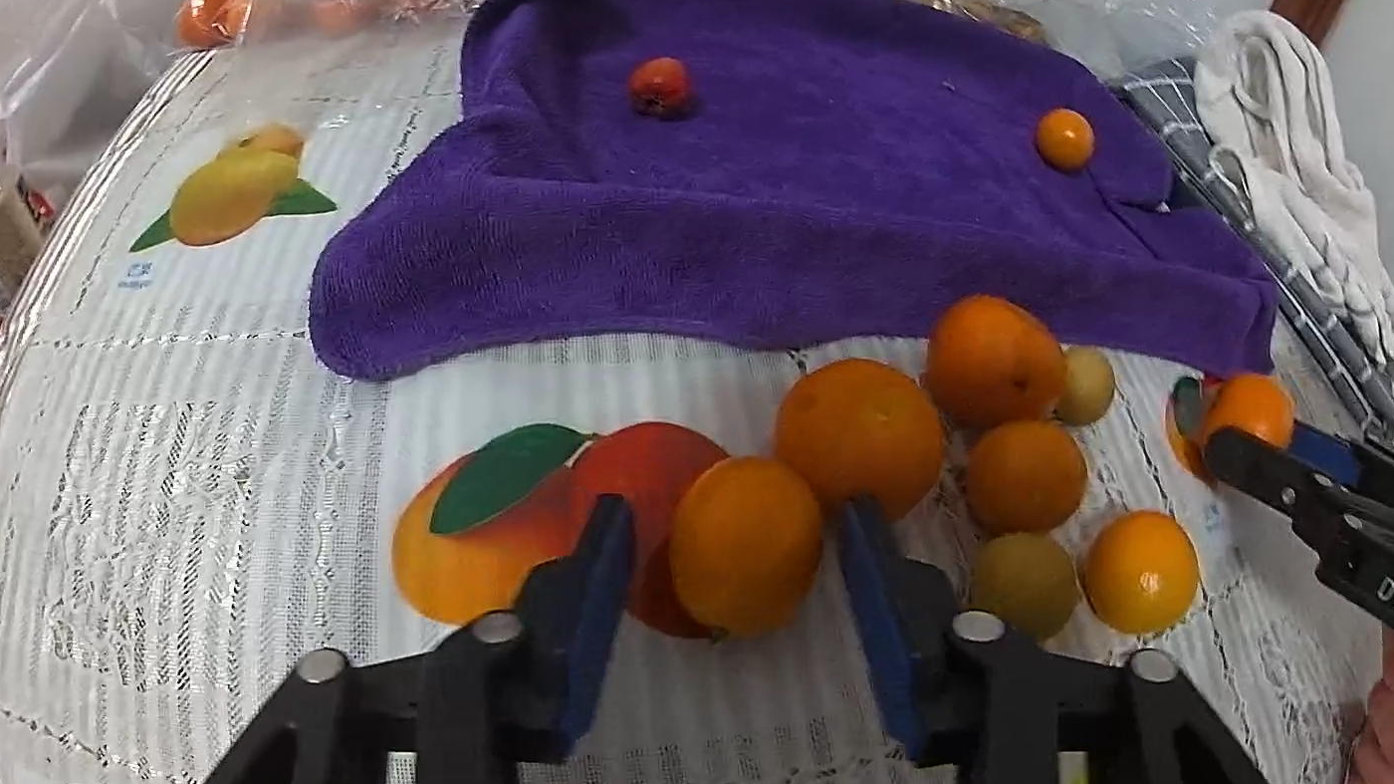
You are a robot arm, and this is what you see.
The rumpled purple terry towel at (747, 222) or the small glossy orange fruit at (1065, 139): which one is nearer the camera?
the rumpled purple terry towel
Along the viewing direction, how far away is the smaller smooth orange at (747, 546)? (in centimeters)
10.7 centimeters
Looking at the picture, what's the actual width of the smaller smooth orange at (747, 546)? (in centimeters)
2.9 centimeters
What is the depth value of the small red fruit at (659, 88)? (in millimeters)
206 millimeters
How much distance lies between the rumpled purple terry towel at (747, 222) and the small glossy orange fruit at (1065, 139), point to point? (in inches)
8.4 inches
